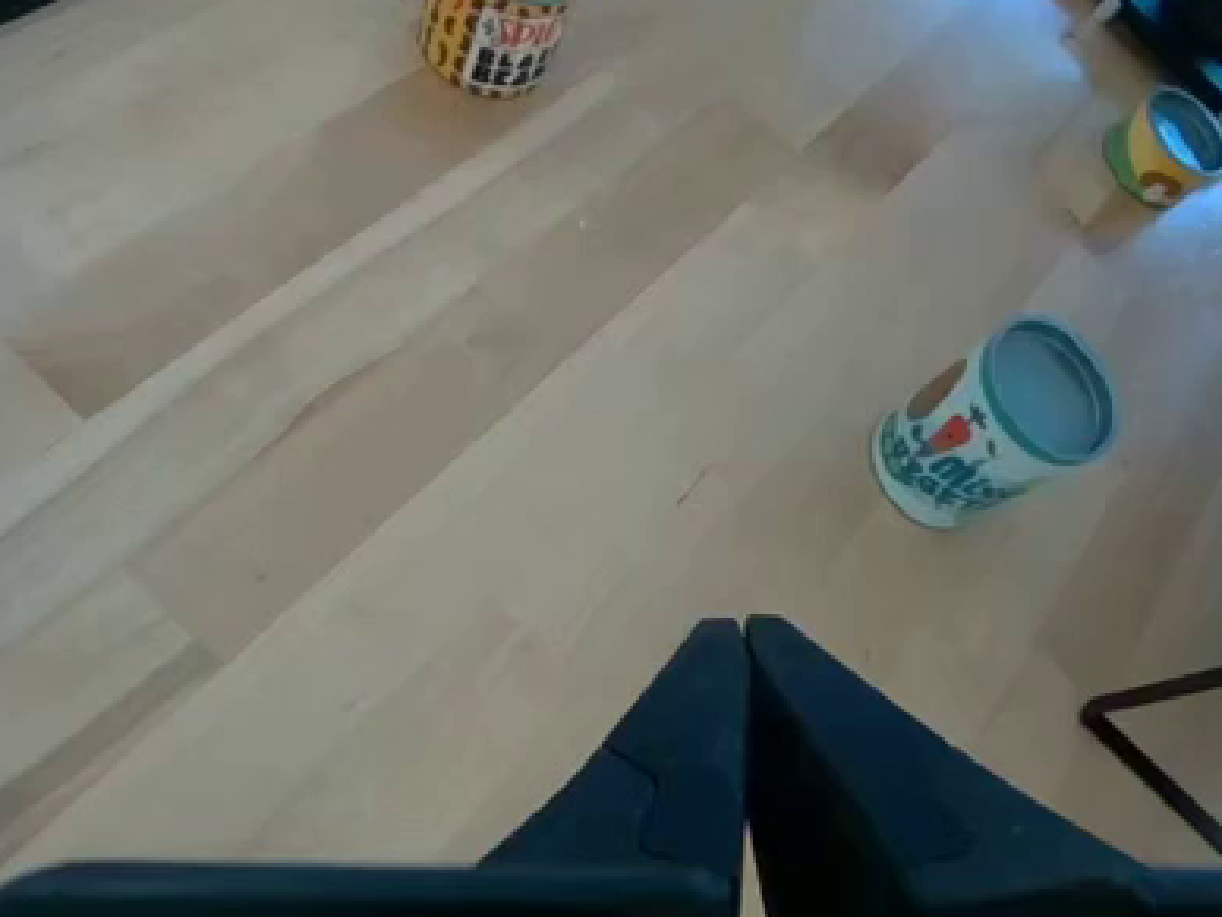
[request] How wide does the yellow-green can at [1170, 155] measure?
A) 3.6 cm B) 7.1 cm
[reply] B
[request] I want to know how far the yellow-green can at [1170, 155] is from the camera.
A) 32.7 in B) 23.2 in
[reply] B
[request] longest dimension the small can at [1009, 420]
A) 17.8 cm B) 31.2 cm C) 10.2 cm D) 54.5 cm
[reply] C
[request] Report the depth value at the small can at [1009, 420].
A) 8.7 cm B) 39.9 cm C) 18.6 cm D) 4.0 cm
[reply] B
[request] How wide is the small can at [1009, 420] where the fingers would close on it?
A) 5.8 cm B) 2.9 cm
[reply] A
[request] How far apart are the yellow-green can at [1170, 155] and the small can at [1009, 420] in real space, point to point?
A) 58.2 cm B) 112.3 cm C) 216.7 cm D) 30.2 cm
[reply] D
